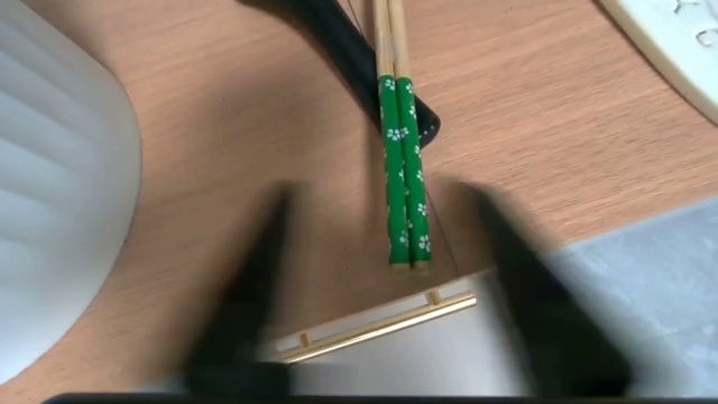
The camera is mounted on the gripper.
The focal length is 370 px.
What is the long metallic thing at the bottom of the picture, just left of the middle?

It's a gold-coloured bar handle.

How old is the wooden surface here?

I can't tell the age of the wooden surface from a photo.

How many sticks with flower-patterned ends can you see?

Two sticks.

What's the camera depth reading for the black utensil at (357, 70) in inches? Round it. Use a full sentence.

The black utensil at (357, 70) appears at a camera distance of 6 inches.

